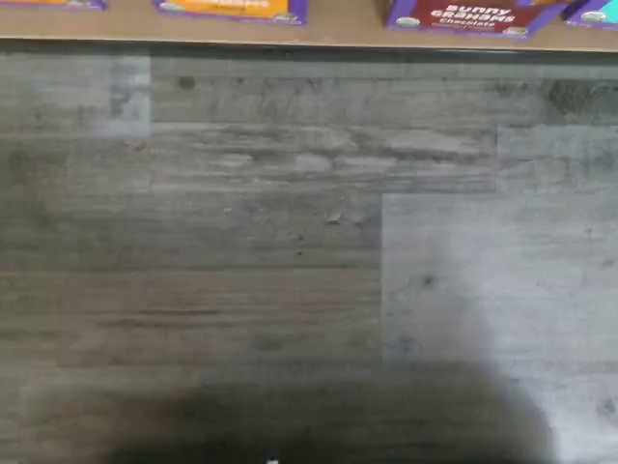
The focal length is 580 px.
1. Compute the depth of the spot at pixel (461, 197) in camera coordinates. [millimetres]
638 millimetres
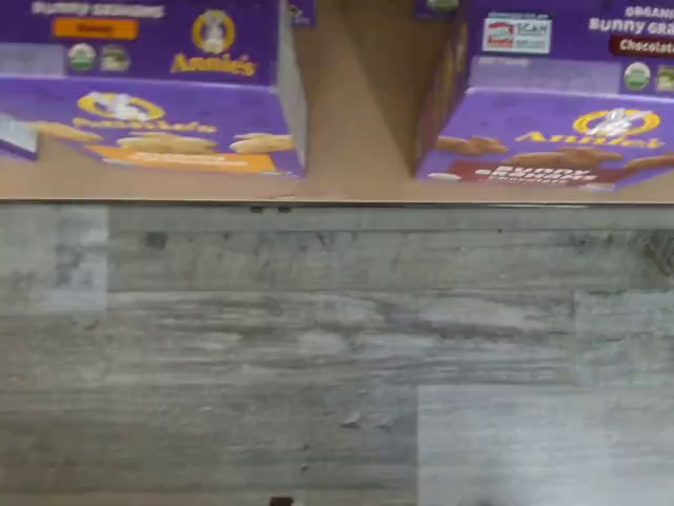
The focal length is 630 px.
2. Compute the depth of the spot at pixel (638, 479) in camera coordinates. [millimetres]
506 millimetres
